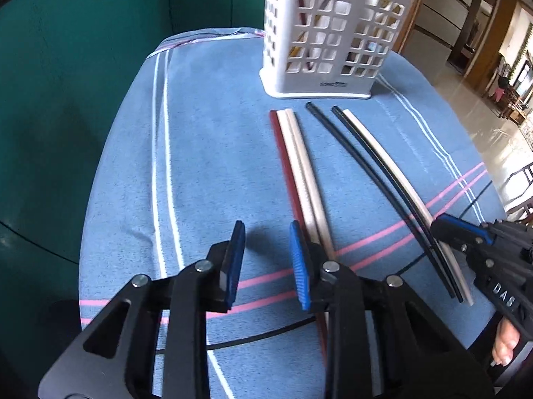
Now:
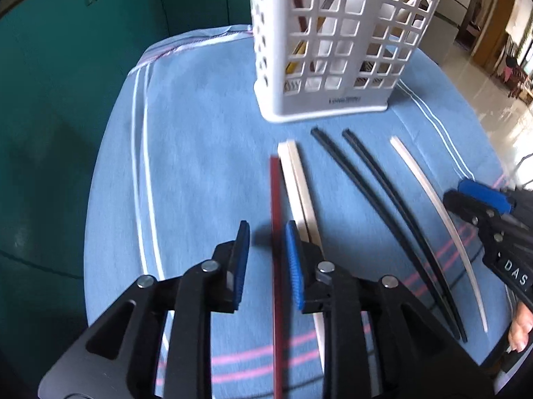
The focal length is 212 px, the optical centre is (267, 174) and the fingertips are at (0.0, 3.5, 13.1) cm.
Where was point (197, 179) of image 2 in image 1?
[212, 130]
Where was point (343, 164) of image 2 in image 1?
[334, 131]
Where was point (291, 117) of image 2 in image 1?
[290, 94]
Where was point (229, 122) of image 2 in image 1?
[239, 95]
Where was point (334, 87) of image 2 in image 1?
[326, 71]
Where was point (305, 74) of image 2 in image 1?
[303, 58]
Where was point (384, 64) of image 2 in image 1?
[366, 56]
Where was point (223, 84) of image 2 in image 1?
[235, 69]
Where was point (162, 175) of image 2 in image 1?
[180, 129]
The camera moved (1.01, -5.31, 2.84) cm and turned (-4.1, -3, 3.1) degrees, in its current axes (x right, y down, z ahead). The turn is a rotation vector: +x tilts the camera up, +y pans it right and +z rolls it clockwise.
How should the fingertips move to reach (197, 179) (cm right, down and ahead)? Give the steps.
Match in image 1: (212, 130)
Lens distortion: small
Without the rotation = (212, 130) rotated by (4.1, 3, -3.1) degrees = (220, 117)
Shift in y = 117 - 179 = -62 px
Pixels from centre = 117 - 174 = -57 px
Depth = (focal length * move down - pixels from centre * move ahead) / shift = (212 * (-5.31) - (-57) * 2.84) / (-62) = (-1125.72 - (-161.88)) / (-62) = -963.84 / (-62) = 15.5 cm
Right of the camera ~ -5.3 cm
Down from the camera ~ 0.4 cm
From the fingertips = (right, down, depth) - fingertips = (-5.3, 0.4, 15.5) - (0.0, 3.5, 13.1) = (-5.3, -3.1, 2.4) cm
Between the fingers? no
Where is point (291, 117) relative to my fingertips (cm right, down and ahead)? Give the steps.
Match in image 1: (290, 94)
Lens distortion: too large to triangulate
Estimated depth ~ 18.1 cm
Right of the camera = (x - centre x) * depth / focal length = (291 - 267) * 18.1 / 212 = 2.0 cm
Down from the camera = (y - centre y) * depth / focal length = (117 - 174) * 18.1 / 212 = -4.9 cm
From the fingertips = (right, down, depth) - fingertips = (2.0, -4.9, 18.1) - (0.0, 3.5, 13.1) = (2.0, -8.4, 5.0) cm
Between the fingers? no
